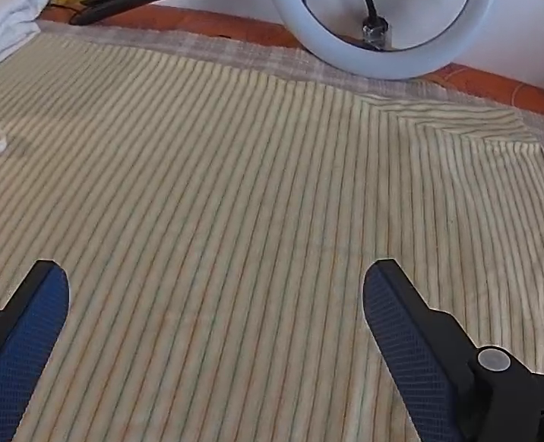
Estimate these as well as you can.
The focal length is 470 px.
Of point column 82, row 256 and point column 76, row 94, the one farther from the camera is point column 76, row 94.
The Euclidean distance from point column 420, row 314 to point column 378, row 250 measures 23 centimeters.
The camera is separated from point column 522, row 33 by 48 centimeters.
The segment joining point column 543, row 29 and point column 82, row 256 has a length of 55 centimeters.
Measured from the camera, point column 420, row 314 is 9 centimeters away.
